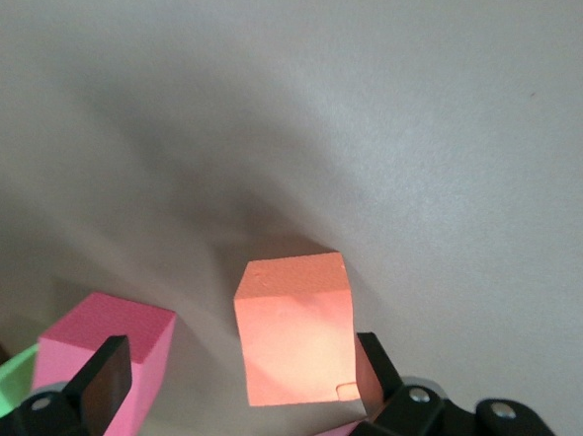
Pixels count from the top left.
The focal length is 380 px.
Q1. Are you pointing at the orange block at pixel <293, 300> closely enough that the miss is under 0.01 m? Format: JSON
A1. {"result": false}

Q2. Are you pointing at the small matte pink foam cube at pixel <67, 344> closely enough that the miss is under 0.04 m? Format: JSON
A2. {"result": false}

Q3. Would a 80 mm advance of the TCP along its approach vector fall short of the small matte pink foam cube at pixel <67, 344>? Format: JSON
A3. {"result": false}

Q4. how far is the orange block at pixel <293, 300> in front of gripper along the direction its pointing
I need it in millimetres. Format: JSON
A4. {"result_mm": 26}

